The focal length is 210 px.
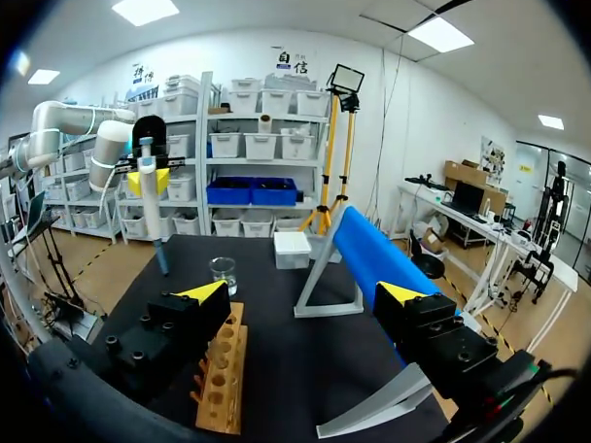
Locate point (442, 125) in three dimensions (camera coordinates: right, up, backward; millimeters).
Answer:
(2273, 1460, -2309)

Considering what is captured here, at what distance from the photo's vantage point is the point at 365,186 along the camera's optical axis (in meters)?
2.507

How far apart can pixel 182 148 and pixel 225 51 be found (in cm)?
132.1

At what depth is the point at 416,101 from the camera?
7.066 feet

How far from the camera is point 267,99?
5.257ft

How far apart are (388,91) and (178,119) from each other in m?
2.478

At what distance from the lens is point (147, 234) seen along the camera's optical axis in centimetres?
192.1

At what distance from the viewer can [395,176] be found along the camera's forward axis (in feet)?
8.297

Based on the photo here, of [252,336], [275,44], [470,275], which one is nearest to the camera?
[252,336]

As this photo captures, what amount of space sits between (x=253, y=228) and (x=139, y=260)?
1.318 meters

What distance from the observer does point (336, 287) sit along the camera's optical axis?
54.0cm

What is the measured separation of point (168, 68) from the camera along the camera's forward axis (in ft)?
5.394

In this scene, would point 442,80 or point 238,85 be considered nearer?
point 238,85

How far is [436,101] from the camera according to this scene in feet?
7.083

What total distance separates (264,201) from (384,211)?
174.7cm

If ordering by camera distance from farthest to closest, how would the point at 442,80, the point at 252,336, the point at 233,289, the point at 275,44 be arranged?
the point at 442,80
the point at 275,44
the point at 233,289
the point at 252,336

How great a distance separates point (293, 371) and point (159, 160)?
0.437 m

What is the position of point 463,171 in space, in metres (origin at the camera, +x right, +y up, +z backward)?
(2.494, 0.717, -2.231)

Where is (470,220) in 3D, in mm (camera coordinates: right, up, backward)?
(1427, -9, -1220)

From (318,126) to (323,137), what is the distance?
13.9 centimetres

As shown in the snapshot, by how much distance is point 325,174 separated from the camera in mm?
1801

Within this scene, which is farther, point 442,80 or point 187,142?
point 442,80

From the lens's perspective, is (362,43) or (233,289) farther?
(362,43)
